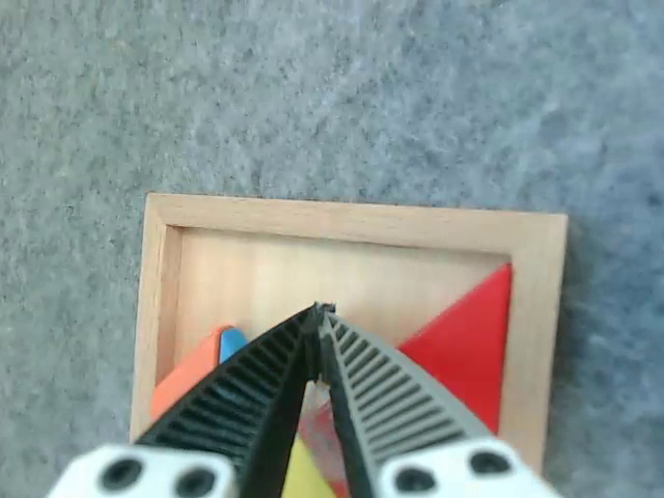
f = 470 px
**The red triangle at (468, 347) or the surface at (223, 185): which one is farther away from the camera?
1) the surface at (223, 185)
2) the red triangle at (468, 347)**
1

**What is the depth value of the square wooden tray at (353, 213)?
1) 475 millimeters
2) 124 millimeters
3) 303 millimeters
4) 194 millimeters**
2

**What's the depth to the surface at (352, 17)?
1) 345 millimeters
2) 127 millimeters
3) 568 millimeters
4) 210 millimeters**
2

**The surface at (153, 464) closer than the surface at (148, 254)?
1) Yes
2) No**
1

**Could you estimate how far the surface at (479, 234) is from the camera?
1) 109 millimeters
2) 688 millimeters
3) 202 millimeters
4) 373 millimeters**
1

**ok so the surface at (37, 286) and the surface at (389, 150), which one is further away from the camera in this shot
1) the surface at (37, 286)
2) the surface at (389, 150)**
1

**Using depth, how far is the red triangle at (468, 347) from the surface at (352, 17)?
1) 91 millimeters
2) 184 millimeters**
1

